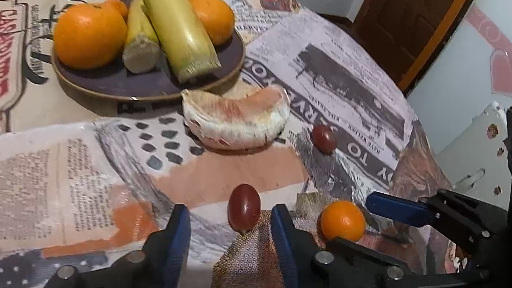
Q: Which do you think is wider in real life, the pomelo segment or the red grape?
A: The pomelo segment
Q: Compared to the small mandarin, is the printed newspaper-pattern cloth seen at <33, 151> more to the left or to the right in this photo?
A: Left
Q: When the red grape is moved to the small mandarin, does it go right or left in the photo?
A: Right
Q: The pomelo segment is the destination. Which way should the small mandarin be pushed: left or right?
A: Left
